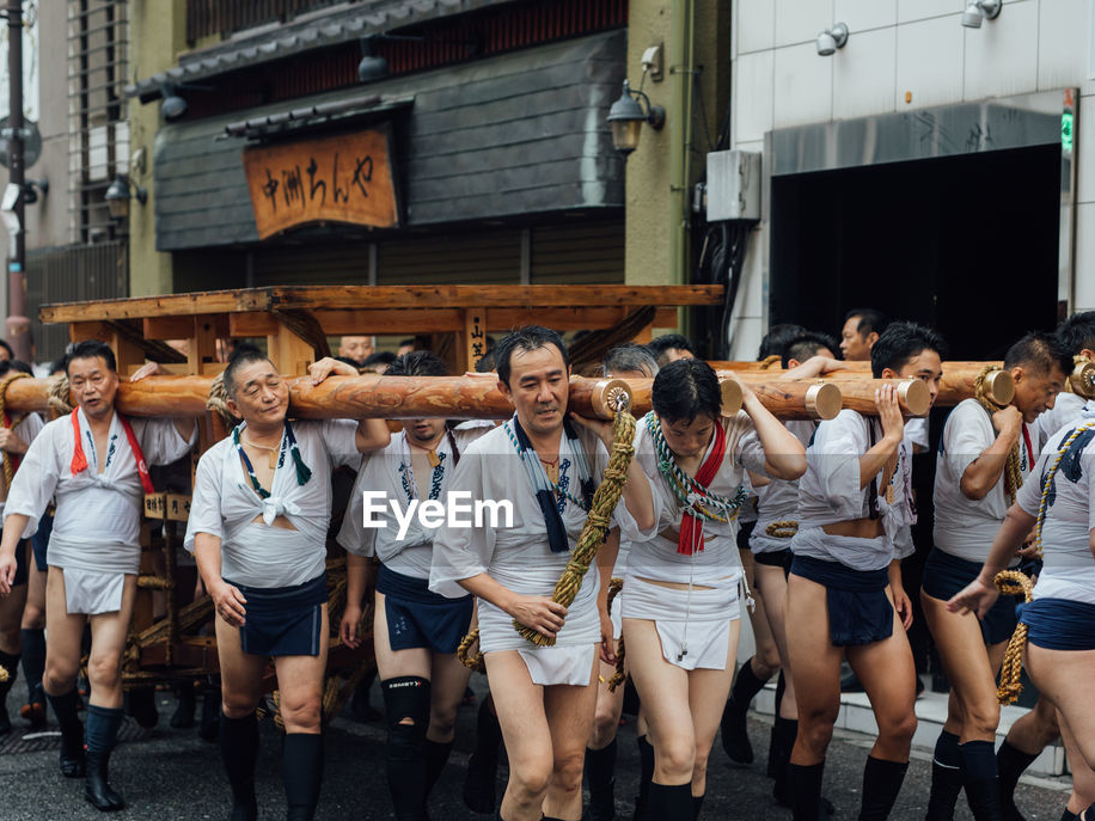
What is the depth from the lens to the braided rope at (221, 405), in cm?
643.8
